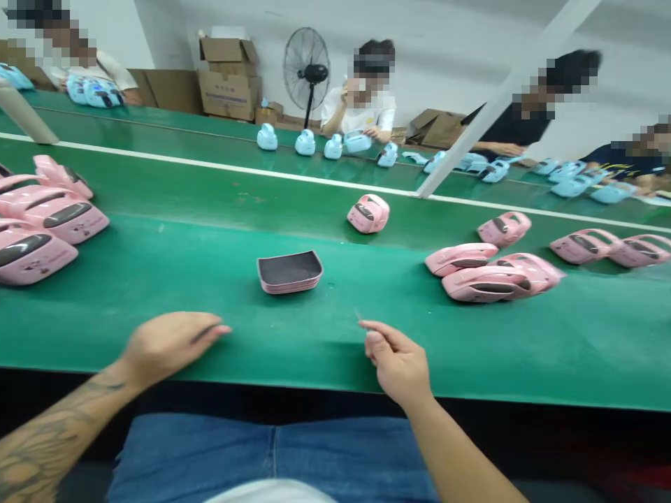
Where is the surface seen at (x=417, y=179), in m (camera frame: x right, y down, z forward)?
(0.400, -0.478, 1.156)

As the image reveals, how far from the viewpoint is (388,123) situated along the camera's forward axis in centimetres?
118.3

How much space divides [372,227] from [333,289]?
0.260m

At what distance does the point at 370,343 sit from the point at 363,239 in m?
0.395

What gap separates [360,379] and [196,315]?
0.278 meters

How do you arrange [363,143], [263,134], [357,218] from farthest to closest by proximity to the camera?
[363,143]
[263,134]
[357,218]

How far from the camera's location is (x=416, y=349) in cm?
31.0

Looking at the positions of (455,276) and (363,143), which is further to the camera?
(363,143)

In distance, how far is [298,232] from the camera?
55.5cm

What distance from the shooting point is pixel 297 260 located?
37.7cm

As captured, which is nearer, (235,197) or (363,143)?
(235,197)

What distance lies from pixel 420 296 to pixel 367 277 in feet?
0.390

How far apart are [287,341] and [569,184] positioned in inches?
67.26

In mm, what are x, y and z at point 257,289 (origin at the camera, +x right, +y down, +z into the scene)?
(-149, 96, 399)

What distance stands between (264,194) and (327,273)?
1.351 ft

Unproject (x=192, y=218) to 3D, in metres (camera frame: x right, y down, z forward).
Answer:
(-0.348, -0.107, 0.494)

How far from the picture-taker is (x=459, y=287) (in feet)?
1.573

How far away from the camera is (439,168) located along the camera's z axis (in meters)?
0.782

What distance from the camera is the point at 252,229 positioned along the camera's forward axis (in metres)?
0.515

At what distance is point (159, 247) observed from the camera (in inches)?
16.03

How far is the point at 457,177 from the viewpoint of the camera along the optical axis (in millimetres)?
1263

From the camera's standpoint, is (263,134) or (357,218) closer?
(357,218)

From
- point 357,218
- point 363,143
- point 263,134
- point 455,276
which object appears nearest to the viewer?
point 455,276
